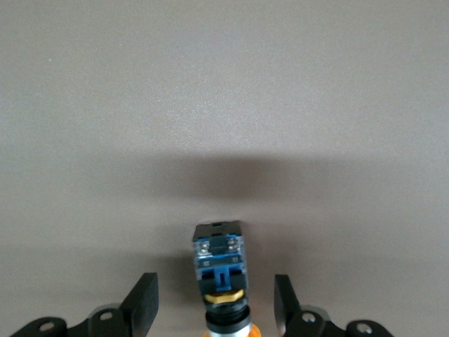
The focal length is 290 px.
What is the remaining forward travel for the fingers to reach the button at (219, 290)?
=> About 1.0 cm, forward only.
